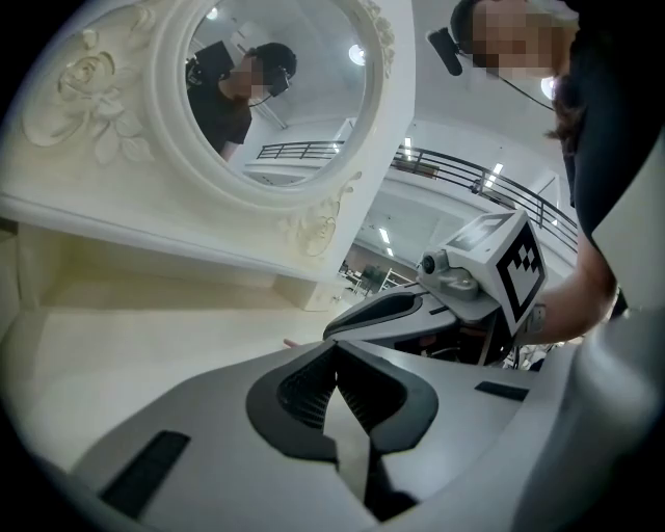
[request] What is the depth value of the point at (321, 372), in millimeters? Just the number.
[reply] 84
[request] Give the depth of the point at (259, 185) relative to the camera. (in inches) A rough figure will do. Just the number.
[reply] 9
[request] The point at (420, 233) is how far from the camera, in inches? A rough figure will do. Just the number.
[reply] 133
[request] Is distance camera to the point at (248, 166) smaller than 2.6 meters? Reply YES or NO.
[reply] NO.
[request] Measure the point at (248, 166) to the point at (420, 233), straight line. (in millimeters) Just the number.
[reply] 5600
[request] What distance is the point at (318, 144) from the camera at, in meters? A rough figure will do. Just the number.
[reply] 3.85
